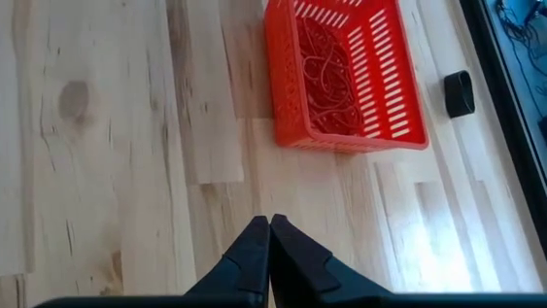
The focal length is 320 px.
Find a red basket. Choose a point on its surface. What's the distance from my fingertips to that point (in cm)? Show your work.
Where the fingertips would meet: pixel (273, 229), depth ~ 10.9 cm
Red basket: pixel (382, 97), depth ~ 27.1 cm
Ahead = object depth - fingertip depth = 27.1 - 10.9 = 16.2 cm
Right of the fingertips ~ 11.0 cm
Down from the fingertips ~ -8.6 cm
Total distance = sqrt(ahead**2 + right**2 + down**2) = sqrt(16.2**2 + 11.0**2 + (-8.6)**2) = 21.4 cm
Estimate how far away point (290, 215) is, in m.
0.24
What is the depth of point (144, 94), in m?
0.22
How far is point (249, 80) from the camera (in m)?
0.26
